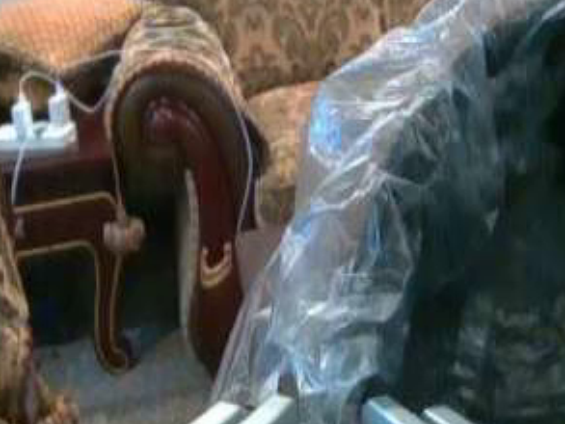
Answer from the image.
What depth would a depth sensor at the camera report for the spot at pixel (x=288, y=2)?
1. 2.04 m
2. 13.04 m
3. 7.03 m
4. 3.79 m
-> 1.
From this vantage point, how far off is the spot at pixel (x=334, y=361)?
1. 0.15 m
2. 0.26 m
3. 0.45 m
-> 1.
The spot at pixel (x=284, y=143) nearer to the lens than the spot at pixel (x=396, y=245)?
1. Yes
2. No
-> 2.
